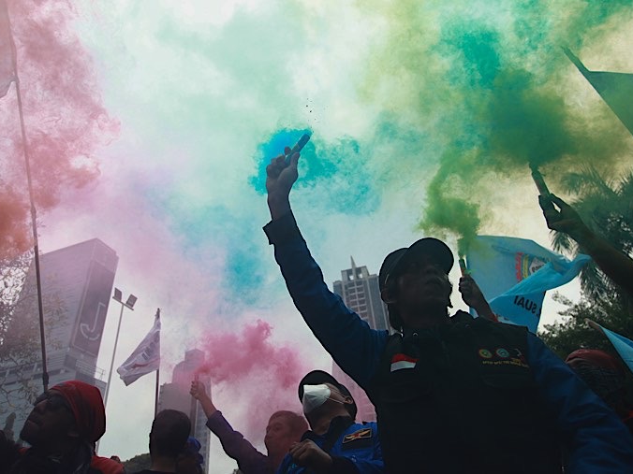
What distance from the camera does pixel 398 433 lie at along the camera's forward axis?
1706 millimetres

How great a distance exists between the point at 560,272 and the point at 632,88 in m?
2.17

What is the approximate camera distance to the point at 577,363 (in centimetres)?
318

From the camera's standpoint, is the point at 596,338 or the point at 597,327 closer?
the point at 597,327

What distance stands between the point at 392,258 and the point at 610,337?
3.36 m

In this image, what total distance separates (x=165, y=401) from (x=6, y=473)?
844cm

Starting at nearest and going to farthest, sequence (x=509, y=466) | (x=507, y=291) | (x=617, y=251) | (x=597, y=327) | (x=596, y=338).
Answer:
(x=509, y=466) → (x=617, y=251) → (x=597, y=327) → (x=507, y=291) → (x=596, y=338)

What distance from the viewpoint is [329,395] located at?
3385mm

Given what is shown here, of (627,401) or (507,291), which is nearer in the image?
(627,401)

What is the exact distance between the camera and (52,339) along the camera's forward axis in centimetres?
1701

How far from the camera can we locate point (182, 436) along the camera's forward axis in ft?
9.75

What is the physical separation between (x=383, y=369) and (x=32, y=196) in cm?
486

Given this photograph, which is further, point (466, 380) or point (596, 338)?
point (596, 338)

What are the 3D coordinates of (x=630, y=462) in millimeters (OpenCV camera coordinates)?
(970, 700, 1548)

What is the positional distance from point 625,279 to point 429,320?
0.84 metres

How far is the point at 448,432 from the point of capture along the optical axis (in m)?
1.63

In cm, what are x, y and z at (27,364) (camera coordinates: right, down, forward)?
(-877, 387, 1400)

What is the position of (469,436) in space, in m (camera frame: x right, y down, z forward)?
(0.50, 0.65, 1.60)

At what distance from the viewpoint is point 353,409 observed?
3.62 meters

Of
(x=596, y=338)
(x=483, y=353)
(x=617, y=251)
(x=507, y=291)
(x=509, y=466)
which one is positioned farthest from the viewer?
(x=596, y=338)

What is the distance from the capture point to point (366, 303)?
26.2 m

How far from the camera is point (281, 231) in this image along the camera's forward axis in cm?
211

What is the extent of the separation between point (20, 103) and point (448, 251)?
5198 millimetres
